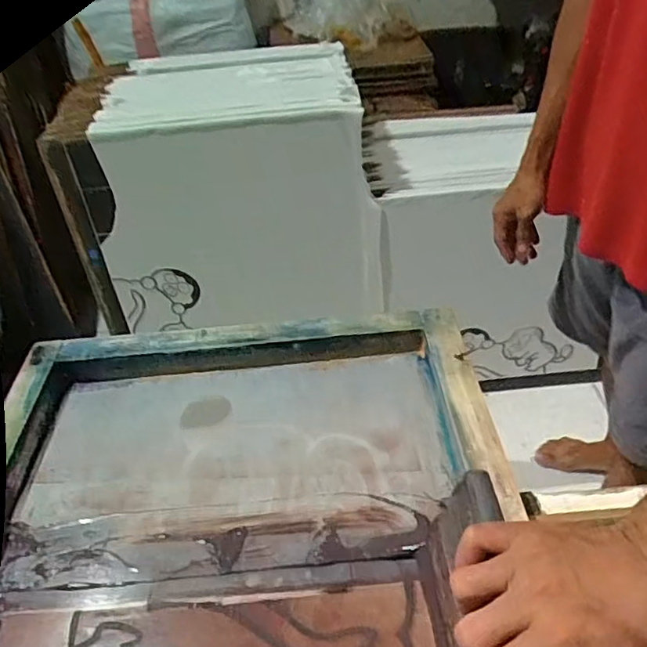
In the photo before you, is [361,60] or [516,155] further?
[361,60]

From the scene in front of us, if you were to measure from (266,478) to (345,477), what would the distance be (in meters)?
0.071

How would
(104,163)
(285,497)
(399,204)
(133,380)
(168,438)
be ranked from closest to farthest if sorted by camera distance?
(285,497)
(168,438)
(133,380)
(104,163)
(399,204)

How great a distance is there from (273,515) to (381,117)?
1.236m

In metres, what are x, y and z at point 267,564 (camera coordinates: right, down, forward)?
(-0.045, 0.192, 0.471)

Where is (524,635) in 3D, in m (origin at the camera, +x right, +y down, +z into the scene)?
(0.103, 0.161, 0.304)

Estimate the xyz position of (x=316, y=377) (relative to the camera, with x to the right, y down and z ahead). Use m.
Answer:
(-0.007, 0.058, 0.637)

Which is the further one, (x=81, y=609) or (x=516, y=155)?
(x=516, y=155)

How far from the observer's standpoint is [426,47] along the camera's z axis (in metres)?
1.598

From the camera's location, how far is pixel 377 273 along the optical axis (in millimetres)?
1305

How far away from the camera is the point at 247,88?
112.5cm

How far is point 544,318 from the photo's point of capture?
1.460 metres

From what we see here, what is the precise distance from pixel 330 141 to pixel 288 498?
74.2 cm

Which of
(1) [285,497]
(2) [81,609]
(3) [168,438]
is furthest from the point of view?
(3) [168,438]

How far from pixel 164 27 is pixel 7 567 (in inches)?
55.92

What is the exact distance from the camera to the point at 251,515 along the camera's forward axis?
507 millimetres

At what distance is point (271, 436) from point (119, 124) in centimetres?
67.9

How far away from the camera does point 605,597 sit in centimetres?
31.1

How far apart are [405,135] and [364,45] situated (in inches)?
11.75

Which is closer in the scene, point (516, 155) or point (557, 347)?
point (516, 155)

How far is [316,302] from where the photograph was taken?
132.9 cm

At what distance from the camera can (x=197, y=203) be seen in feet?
3.664

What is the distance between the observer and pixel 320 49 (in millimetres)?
1264
